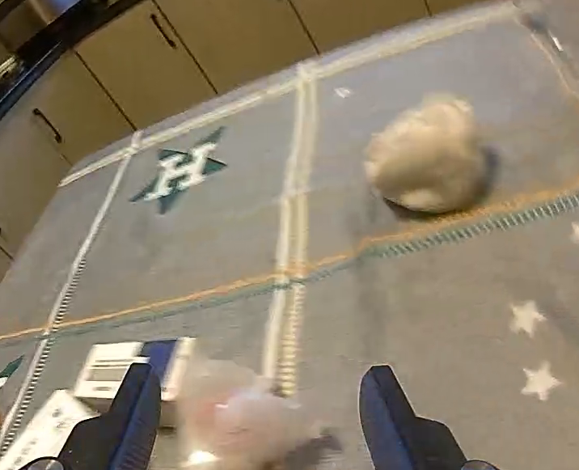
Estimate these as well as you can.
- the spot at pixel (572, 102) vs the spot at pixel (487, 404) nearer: The spot at pixel (487, 404)
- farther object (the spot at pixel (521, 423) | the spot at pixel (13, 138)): The spot at pixel (13, 138)
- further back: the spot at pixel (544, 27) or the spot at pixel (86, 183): The spot at pixel (86, 183)
